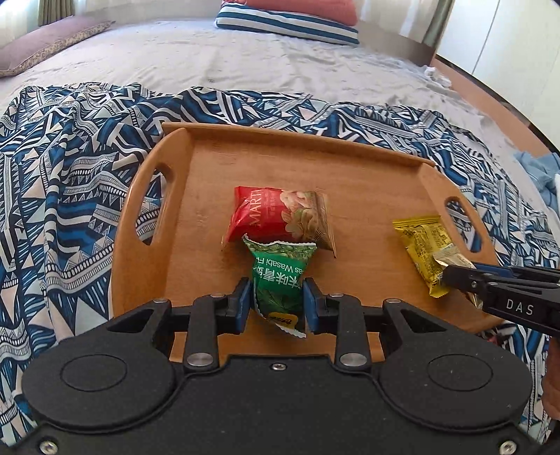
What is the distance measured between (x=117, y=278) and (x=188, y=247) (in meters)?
0.065

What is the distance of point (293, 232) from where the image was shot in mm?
181

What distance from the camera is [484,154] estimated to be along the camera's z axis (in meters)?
0.495

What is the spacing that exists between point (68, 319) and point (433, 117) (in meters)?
0.728

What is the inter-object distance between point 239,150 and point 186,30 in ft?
2.900

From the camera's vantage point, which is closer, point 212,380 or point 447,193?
point 212,380

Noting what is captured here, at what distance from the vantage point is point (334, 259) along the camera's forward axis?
0.696 feet

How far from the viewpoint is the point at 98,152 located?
228 mm

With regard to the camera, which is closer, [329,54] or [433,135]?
[433,135]

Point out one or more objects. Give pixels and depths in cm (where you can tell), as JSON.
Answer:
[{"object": "brown patterned pillow", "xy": [46, 46]}, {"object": "wooden tray", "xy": [196, 182], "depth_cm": 23.8}, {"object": "red cushion", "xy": [304, 8], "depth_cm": 85.4}, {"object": "red nut packet", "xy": [273, 213], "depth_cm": 18.3}, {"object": "striped pillow", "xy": [287, 25], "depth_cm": 85.7}, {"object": "grey bed", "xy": [209, 59], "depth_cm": 52.1}]

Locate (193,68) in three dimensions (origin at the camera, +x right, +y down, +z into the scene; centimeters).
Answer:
(-18.1, -32.2, 46.5)

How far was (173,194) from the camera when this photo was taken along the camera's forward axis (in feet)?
0.698

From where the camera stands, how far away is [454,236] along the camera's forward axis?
258 millimetres

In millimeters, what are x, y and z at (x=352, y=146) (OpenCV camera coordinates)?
(92, -93, 308)

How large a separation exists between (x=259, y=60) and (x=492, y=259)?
62.4 centimetres

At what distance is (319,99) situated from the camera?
43.4 cm

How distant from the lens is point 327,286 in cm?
19.5

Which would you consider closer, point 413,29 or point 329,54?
point 329,54
